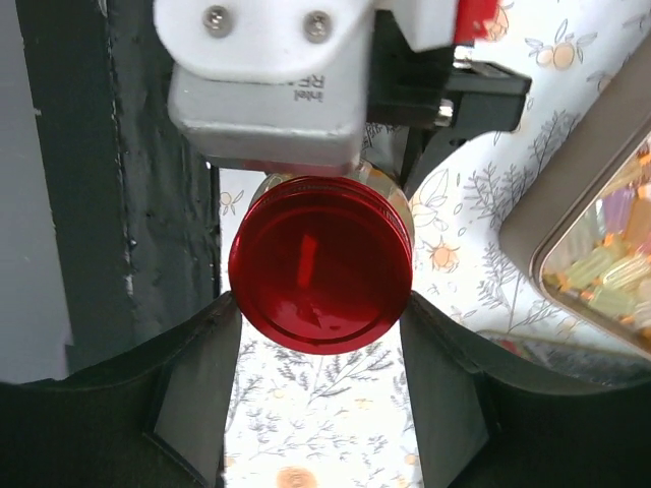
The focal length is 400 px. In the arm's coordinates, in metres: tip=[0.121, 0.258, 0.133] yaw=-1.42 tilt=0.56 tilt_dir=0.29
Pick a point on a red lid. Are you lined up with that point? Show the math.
Red lid: pixel (319, 261)
Going straight down, the gripper lands at: (322, 299)
Error right in the image ≈ 0.001 m
Error up in the image ≈ 0.019 m
Image right, in the arm's axes = (cos(yaw), sin(yaw)) = (cos(-1.42), sin(-1.42)) = (0.150, -0.989)
Image up, in the arm's axes = (-sin(yaw), cos(yaw)) = (0.989, 0.150)
Move = error right × image right + error up × image up = 0.001 × (0.150, -0.989) + 0.019 × (0.989, 0.150) = (0.019, 0.002) m
Goal = tip + move = (0.121, 0.258) + (0.019, 0.002) = (0.140, 0.260) m
Length of the move = √(0.019² + 0.002²) = 0.019 m
Lined up (within 0.02 m)? 0.019 < 0.02, so yes
